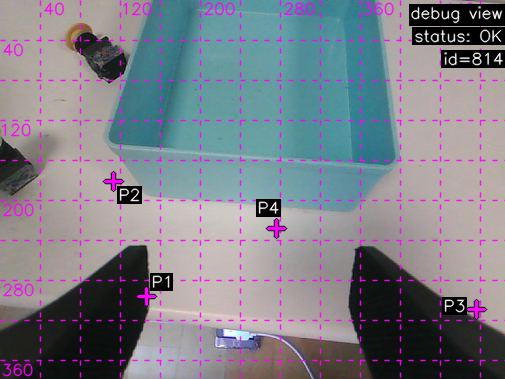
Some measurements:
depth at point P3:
14 in
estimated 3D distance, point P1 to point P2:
13 in
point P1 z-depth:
4 in
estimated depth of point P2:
16 in
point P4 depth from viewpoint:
16 in
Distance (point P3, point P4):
8 in
